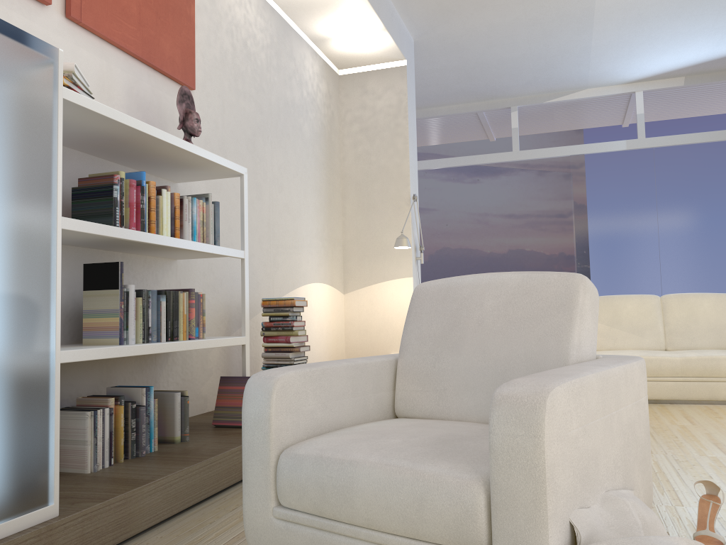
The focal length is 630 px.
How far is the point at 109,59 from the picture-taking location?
123 inches

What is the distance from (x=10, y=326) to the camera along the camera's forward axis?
171 centimetres

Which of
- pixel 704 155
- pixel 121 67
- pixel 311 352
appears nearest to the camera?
pixel 121 67

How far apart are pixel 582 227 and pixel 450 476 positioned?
23.8ft

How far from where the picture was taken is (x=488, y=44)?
22.0ft

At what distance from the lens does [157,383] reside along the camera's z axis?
338cm

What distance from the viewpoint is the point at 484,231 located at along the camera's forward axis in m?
13.9

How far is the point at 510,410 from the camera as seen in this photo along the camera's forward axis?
131 cm

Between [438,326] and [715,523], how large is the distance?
108cm

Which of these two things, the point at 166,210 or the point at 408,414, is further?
the point at 166,210

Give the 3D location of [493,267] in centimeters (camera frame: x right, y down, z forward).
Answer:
(290, -12, 1393)

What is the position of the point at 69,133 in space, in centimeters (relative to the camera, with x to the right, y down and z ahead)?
(-123, -58, 263)

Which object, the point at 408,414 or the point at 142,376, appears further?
the point at 142,376

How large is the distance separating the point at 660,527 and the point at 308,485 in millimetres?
894

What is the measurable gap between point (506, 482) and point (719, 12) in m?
6.47

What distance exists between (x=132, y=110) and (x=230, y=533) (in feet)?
7.25

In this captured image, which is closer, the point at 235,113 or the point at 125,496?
the point at 125,496

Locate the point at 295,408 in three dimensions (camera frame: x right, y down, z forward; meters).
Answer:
(-0.19, 0.39, 1.80)

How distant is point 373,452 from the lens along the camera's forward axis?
157 centimetres

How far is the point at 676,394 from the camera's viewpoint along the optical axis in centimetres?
478

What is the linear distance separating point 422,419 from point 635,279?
260 inches

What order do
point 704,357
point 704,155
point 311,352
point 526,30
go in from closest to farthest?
point 704,357 → point 311,352 → point 526,30 → point 704,155

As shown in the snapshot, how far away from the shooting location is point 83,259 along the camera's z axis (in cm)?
290
